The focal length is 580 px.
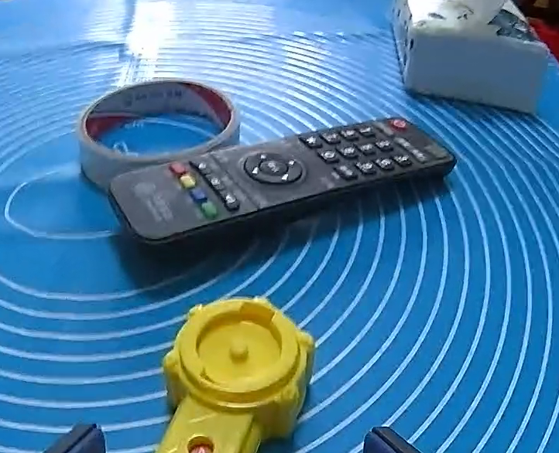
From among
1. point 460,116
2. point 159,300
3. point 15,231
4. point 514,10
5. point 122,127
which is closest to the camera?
point 159,300

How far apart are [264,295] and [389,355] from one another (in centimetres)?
5.2

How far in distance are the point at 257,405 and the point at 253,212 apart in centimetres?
8.7

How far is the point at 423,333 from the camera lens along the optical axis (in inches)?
8.22

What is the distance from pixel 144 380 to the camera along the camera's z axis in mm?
186

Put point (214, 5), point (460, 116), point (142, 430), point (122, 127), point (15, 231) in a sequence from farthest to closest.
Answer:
point (214, 5)
point (460, 116)
point (122, 127)
point (15, 231)
point (142, 430)

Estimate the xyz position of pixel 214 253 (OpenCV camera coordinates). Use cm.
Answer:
(-2.7, 1.1, 23.5)

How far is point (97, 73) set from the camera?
0.363m

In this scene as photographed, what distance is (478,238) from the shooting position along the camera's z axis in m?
0.254

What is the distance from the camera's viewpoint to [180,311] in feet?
0.689

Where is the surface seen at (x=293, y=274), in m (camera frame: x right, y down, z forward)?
(0.005, 0.019, 0.228)

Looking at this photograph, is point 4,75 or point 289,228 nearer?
point 289,228

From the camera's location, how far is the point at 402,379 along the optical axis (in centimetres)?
19.3

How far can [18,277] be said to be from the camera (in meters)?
0.218

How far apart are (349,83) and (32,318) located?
0.245 metres

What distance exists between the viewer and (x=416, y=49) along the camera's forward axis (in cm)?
33.7

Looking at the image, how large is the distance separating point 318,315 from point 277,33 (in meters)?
0.275

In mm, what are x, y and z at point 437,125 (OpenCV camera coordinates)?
(93, -61, 329)

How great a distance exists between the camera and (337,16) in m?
0.462

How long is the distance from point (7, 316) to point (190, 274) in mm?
74

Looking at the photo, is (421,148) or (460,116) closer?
(421,148)

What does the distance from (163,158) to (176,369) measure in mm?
113

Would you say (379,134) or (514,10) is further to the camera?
(514,10)
